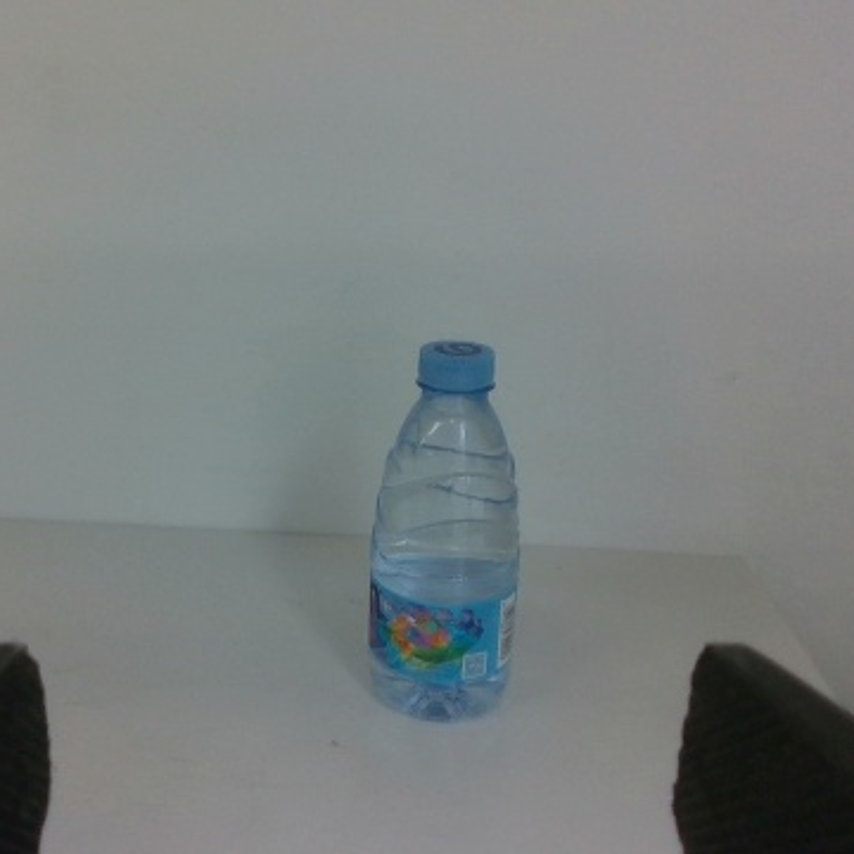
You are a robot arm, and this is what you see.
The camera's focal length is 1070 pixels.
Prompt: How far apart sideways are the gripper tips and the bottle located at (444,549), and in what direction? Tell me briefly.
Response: From here, 1.9 inches to the right.

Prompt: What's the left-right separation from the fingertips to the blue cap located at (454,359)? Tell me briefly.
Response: Probably 1.9 inches to the right.

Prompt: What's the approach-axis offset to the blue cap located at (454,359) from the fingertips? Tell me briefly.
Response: Looks like 12.6 inches.

